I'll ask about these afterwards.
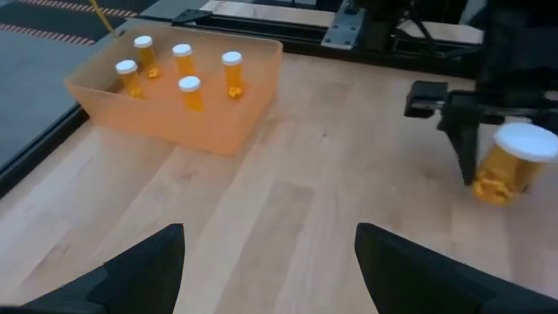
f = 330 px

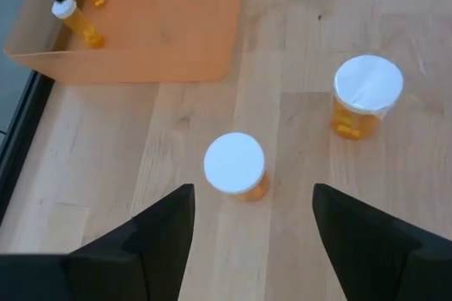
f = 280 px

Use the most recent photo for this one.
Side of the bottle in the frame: left.
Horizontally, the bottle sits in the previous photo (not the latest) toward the right.
